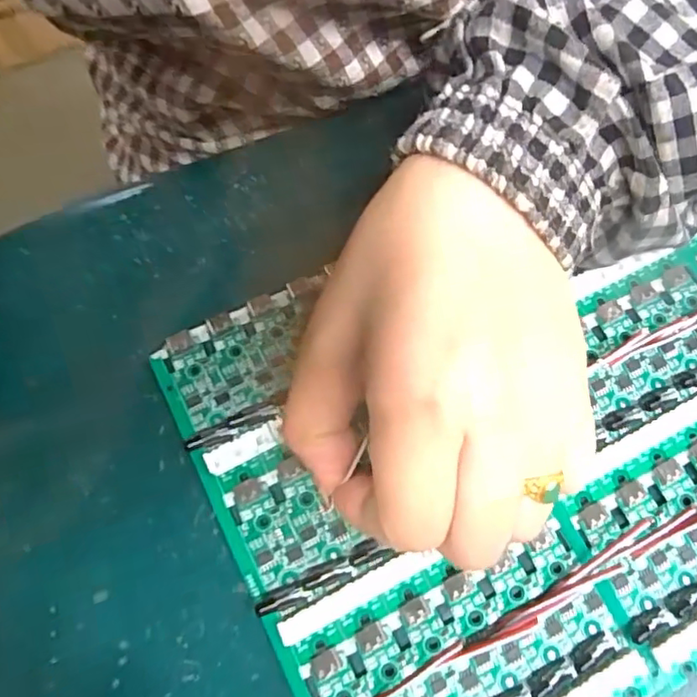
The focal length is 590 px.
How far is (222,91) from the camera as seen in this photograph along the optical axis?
0.294 meters

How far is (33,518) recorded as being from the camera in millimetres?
229

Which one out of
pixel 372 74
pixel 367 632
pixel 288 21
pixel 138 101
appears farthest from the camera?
pixel 138 101

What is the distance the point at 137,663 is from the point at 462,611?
0.106 m

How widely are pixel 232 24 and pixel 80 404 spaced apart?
147mm

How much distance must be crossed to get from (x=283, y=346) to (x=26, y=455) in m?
0.097

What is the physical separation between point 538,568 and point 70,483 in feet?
0.547

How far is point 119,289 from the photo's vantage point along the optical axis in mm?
259

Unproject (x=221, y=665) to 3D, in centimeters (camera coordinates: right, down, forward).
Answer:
(-3.8, 10.4, 19.8)

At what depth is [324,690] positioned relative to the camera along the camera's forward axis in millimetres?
186

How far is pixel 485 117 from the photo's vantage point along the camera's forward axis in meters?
0.173

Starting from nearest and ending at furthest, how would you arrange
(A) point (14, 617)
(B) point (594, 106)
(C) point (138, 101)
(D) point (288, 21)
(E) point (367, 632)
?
(B) point (594, 106), (E) point (367, 632), (A) point (14, 617), (D) point (288, 21), (C) point (138, 101)

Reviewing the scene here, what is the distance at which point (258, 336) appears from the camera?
0.240 m

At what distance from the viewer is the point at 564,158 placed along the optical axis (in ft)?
0.559

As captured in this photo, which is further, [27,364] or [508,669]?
[27,364]

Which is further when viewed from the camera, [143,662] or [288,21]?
[288,21]

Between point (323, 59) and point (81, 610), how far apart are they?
8.66 inches

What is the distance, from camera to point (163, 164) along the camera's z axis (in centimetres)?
36.8

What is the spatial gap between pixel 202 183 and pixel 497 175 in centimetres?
14.6

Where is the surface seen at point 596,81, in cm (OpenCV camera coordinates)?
(7.1, -7.4, 16.2)

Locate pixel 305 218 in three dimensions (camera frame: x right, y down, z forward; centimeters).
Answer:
(-1.3, -5.2, 25.6)

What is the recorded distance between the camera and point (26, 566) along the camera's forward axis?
0.223 metres

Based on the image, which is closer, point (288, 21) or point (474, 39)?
point (474, 39)
